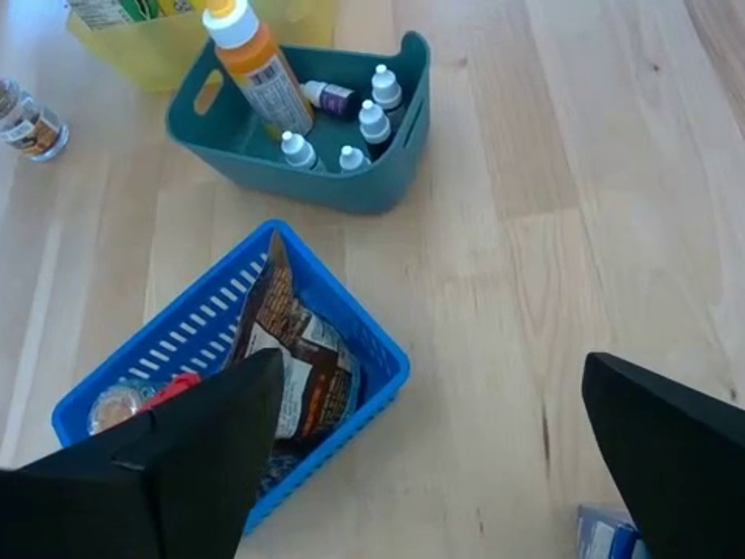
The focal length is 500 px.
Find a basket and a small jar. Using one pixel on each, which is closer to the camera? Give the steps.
Basket: at (182, 343), depth ≈ 27.4 cm
Small jar: at (19, 118), depth ≈ 37.5 cm
Depths: 27.4 < 37.5
Answer: basket
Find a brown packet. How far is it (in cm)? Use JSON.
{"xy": [278, 325], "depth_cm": 21.0}
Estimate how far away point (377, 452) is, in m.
0.263
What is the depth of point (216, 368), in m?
0.301
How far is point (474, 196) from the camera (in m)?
0.306
